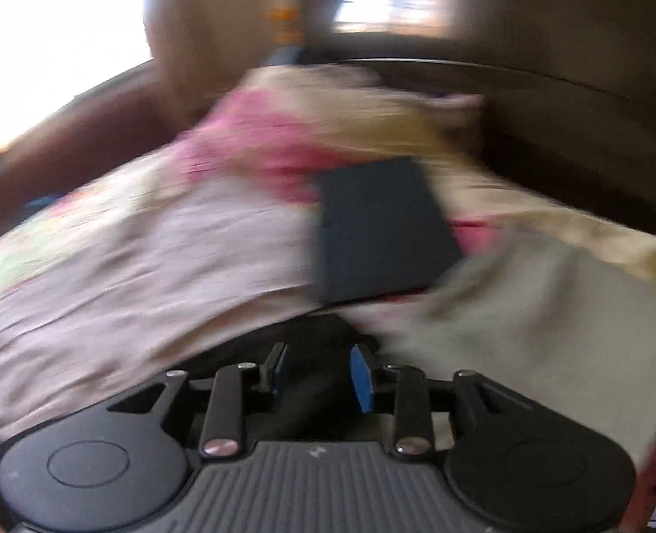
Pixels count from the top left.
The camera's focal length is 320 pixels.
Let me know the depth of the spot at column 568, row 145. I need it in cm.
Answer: I'd say 36 cm.
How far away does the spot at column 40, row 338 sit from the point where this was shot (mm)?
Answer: Depth: 323 mm.
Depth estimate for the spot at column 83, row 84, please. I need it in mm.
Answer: Looks like 1531 mm.
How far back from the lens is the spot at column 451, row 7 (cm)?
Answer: 43 cm or so.
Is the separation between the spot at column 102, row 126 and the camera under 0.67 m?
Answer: no
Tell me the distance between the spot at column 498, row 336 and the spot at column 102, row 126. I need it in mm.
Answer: roughly 2234 mm
